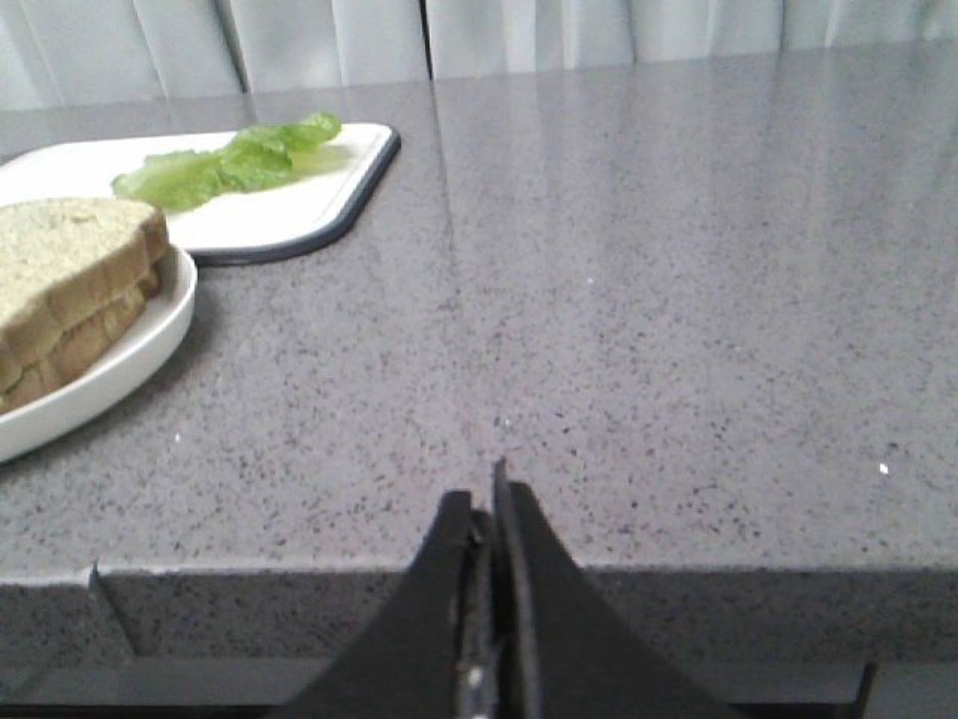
To sit at the horizontal centre of the frame, the lettuce seen at (177, 180) should move right.
toward the lettuce seen at (177, 180), the camera-relative depth direction for the top bread seen at (78, 255): farther
Horizontal side of the plate seen at (157, 333) where the fingertips appear: right
toward the lettuce seen at (177, 180), the camera-relative depth direction for the plate seen at (157, 333): farther
the way the top bread seen at (78, 255) has to move sideways to be horizontally centred in the shot: right.
